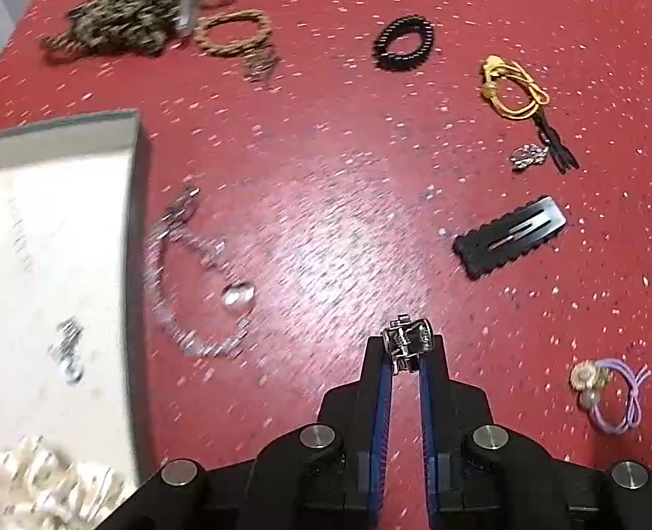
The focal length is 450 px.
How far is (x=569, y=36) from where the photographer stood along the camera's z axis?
0.349 m

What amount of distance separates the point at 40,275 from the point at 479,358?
0.274 meters

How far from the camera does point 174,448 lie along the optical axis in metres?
0.223

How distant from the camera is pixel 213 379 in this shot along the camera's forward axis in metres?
0.237

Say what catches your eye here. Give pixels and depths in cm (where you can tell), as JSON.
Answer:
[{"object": "red speckled table", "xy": [330, 189], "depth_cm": 27.6}, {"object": "lilac hair tie", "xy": [612, 392]}, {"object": "tan rope bracelet", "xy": [236, 33]}, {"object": "black bead bracelet", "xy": [404, 44]}, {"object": "small silver charm", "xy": [529, 158], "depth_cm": 29.2}, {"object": "clear beaded bracelet", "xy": [192, 276]}]

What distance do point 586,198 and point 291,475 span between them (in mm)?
307

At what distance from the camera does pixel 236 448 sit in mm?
225

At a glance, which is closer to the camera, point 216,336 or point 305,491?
point 305,491

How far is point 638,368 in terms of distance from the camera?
0.248 metres

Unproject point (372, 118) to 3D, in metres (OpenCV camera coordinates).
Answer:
(0.030, -0.100, 0.295)

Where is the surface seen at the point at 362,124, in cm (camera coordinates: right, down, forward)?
(2.3, -9.5, 29.3)

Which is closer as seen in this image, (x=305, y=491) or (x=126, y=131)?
(x=305, y=491)

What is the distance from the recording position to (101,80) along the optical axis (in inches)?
11.59

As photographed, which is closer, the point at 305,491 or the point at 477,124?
the point at 305,491

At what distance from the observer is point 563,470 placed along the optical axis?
0.062 metres

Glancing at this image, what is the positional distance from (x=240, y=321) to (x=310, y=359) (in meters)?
0.044

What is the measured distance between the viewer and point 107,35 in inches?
11.30

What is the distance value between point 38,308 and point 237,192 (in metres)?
0.149
